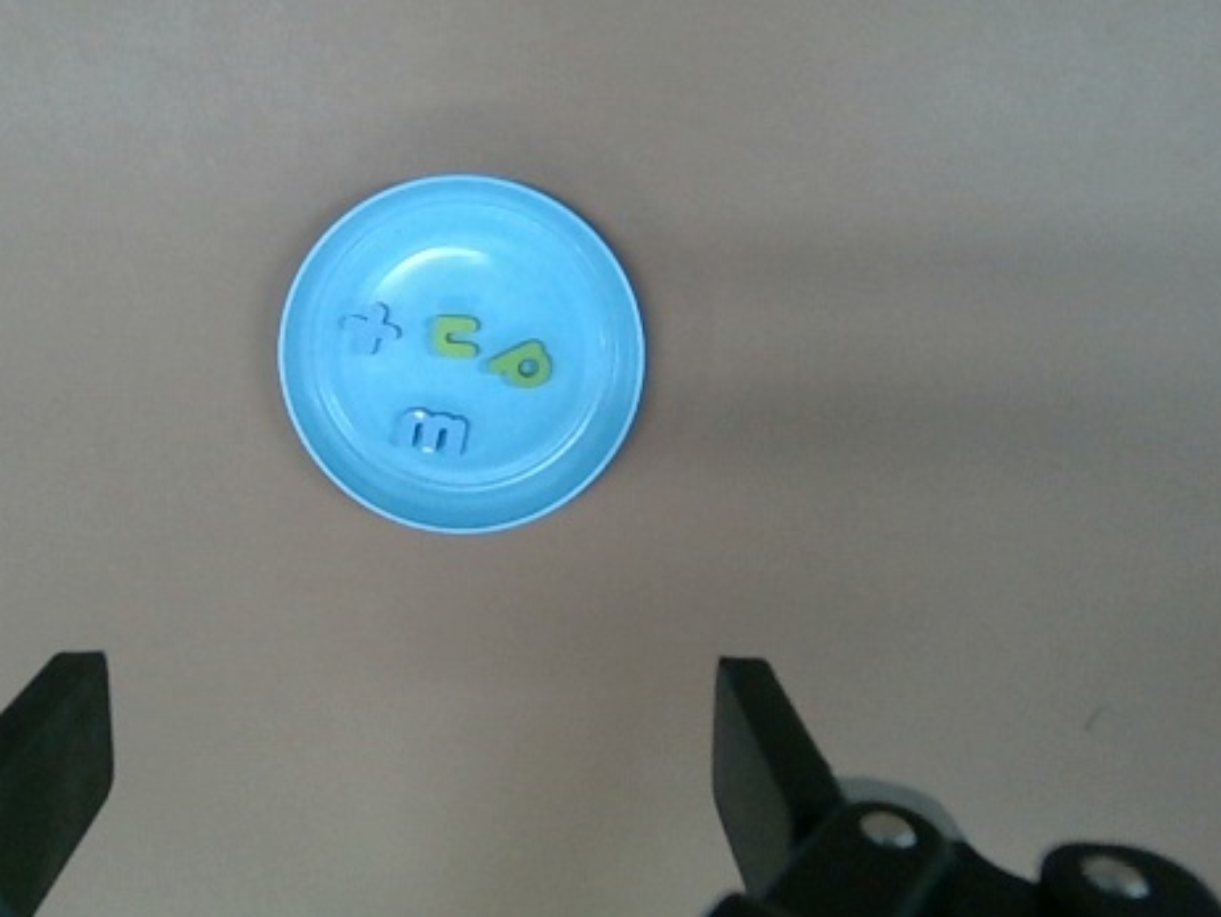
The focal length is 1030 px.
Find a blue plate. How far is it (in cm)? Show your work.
Pixel: (458, 329)
Endpoints: (299, 434), (621, 273)
Apparent span = sqrt((621 - 299)^2 + (434 - 273)^2) = 360 px
Physical span ≈ 19.9 cm
Distance = focal length * physical span / apparent span = 1030 * 19.9 / 360 = 56.9 cm
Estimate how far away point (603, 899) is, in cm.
64.3
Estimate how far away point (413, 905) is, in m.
0.65
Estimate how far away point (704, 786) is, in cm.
62.7
